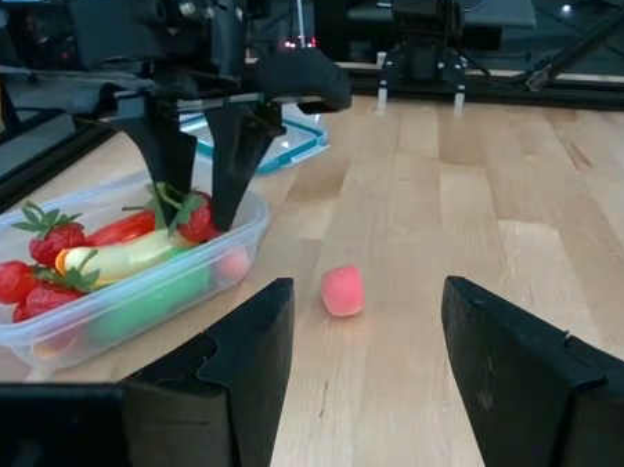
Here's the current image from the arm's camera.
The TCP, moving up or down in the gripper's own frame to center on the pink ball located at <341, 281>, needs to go 3 inches down.
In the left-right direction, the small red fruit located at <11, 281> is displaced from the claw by 7 inches left.
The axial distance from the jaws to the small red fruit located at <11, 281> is 5 inches.
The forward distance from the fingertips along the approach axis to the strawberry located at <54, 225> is 7 inches.
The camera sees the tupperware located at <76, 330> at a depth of 9 inches.
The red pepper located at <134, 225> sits 10 inches from the gripper's fingertips.
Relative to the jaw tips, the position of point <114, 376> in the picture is lower.
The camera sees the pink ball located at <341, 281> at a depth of 11 inches.
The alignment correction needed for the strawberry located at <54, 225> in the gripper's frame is 7 inches left and 2 inches down.
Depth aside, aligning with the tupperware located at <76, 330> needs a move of 6 inches left and 3 inches down.
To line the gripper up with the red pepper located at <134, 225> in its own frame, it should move 6 inches left and 2 inches down.
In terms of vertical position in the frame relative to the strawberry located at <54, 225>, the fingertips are further down.
